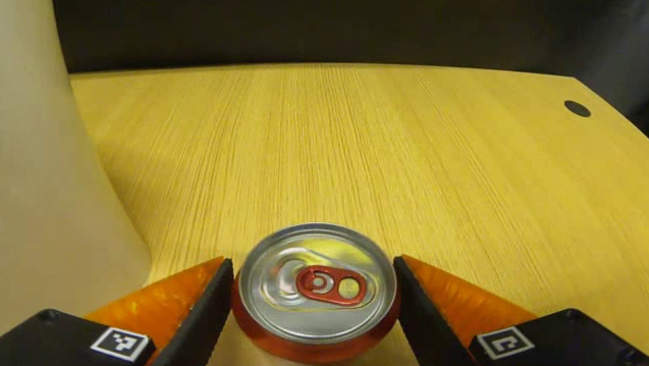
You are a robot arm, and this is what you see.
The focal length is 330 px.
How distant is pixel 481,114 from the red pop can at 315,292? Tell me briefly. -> 36.1 cm
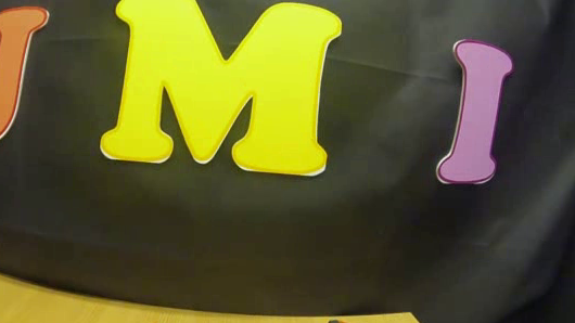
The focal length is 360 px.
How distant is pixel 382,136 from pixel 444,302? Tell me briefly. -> 52.5 cm
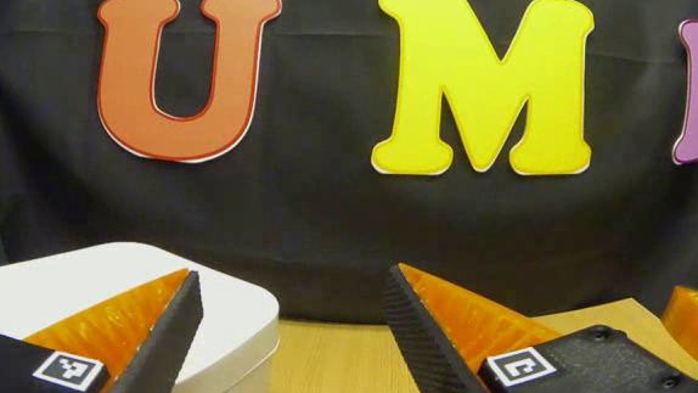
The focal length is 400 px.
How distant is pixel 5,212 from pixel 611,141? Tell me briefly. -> 107.1 cm
